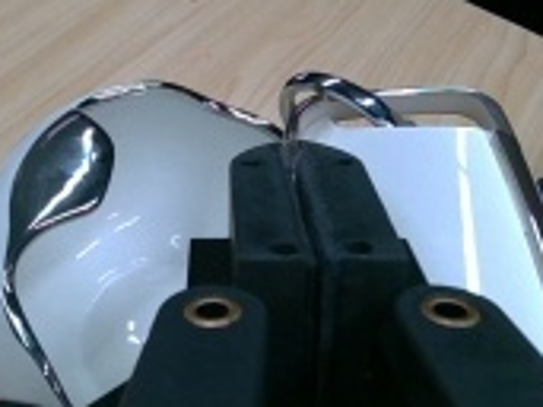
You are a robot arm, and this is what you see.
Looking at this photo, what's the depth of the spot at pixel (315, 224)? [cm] I'd estimate 8.8 cm.
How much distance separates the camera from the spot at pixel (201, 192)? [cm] Somewhere near 27.2 cm.
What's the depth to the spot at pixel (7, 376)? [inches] About 7.3 in.
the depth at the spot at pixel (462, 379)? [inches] Depth: 2.5 in.
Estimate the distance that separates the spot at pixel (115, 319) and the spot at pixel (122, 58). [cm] It comes to 17.6 cm.
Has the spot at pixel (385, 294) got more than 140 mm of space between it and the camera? no
